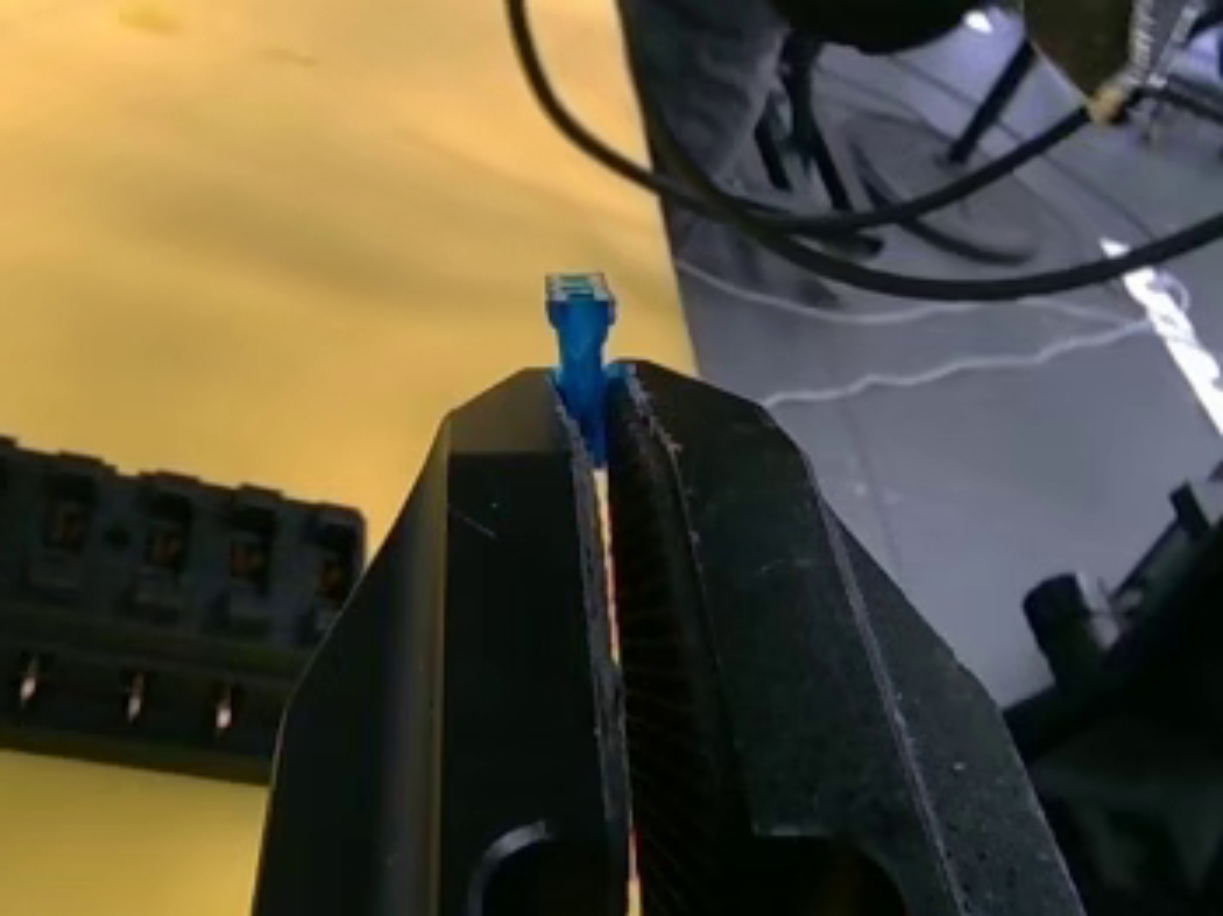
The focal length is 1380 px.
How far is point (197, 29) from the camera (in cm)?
41.7
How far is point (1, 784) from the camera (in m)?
0.221
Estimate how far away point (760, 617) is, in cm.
6.6
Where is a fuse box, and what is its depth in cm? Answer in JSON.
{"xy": [68, 596], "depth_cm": 21.6}
